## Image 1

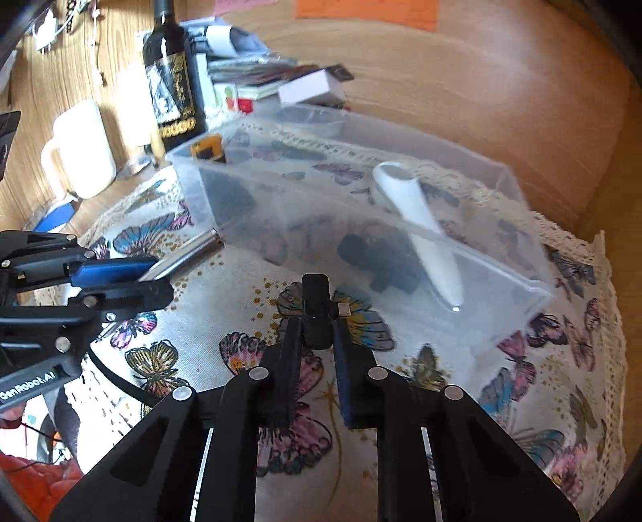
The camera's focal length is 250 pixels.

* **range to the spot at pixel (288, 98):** 0.27 meters
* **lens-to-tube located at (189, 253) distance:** 0.13 meters
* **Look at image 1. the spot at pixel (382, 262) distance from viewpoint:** 0.13 meters
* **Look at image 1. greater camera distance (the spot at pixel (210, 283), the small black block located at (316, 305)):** The spot at pixel (210, 283)
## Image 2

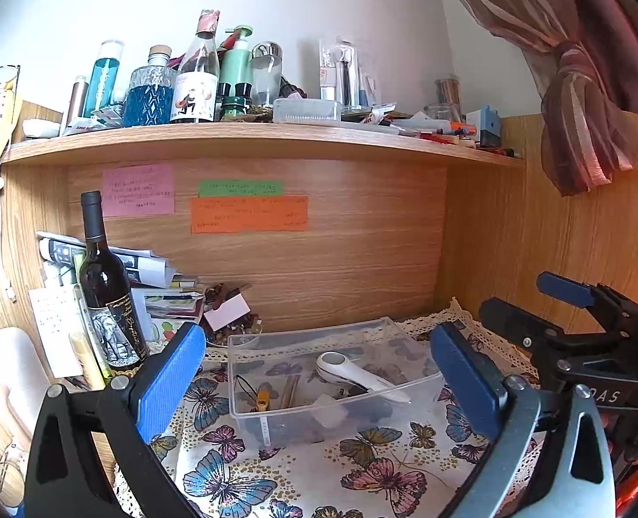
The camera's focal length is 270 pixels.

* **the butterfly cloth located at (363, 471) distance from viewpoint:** 0.23 meters
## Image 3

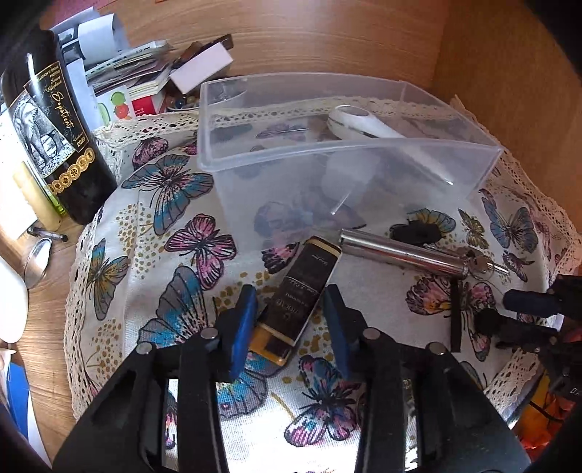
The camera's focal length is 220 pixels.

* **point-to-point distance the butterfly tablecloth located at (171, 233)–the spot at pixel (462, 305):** 0.22 meters
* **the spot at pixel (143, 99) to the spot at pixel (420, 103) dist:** 0.32 meters
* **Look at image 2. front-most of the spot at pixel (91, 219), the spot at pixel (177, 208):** The spot at pixel (91, 219)
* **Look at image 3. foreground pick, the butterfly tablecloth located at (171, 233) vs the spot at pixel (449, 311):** The spot at pixel (449, 311)
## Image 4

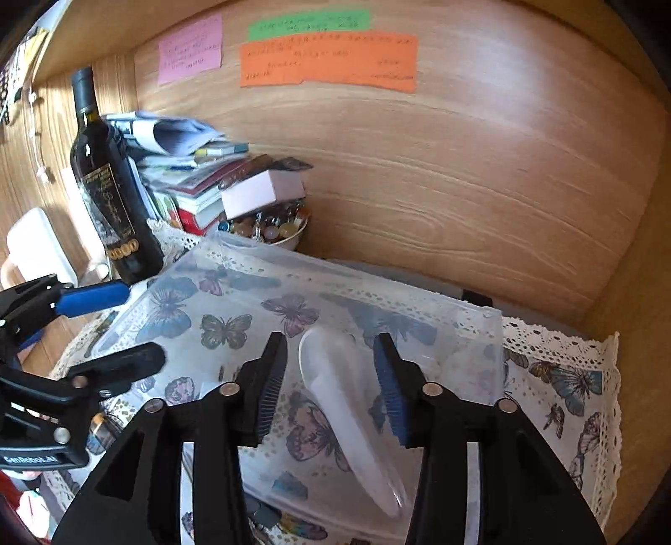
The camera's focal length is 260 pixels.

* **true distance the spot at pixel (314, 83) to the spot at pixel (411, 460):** 0.35 meters
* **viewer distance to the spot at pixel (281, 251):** 0.20 meters
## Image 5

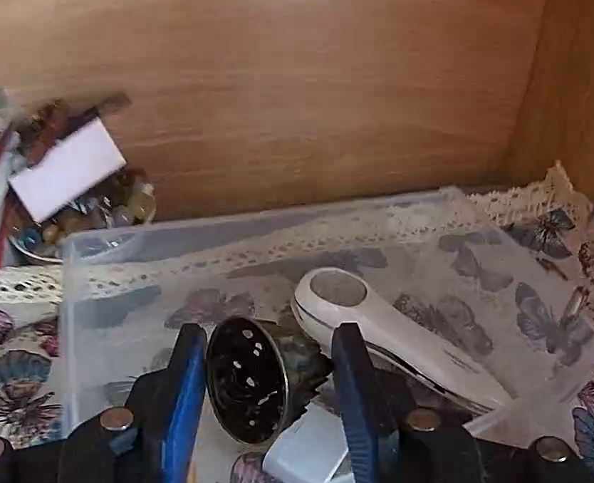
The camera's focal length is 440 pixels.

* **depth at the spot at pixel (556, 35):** 0.37 meters
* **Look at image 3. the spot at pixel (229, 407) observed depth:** 0.08 meters
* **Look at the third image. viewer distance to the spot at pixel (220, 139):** 0.22 meters
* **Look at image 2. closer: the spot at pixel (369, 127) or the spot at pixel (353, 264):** The spot at pixel (369, 127)
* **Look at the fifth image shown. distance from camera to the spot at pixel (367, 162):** 0.42 meters
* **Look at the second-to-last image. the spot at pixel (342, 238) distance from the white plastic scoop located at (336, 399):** 0.21 meters
